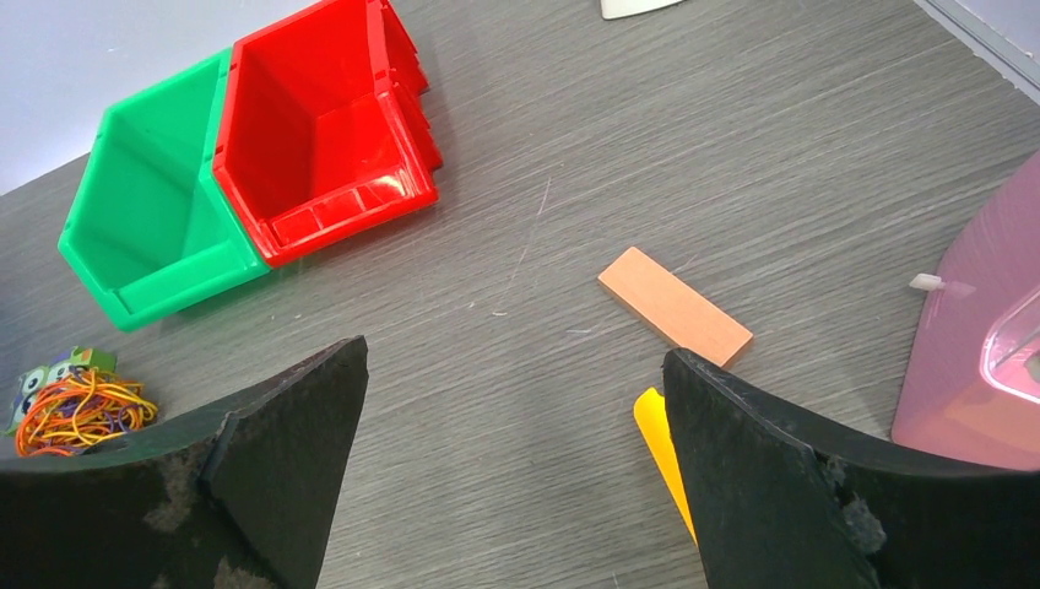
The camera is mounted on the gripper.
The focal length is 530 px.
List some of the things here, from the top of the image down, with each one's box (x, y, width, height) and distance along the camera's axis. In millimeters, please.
red plastic bin: [213, 0, 229, 266], 427 mm
white object: [0, 0, 314, 195], 524 mm
green plastic bin: [58, 49, 212, 282], 396 mm
pink plastic container: [892, 153, 148, 317], 157 mm
orange rectangular block: [598, 247, 155, 121], 245 mm
white object: [909, 274, 35, 18], 210 mm
orange string bundle: [15, 368, 143, 88], 340 mm

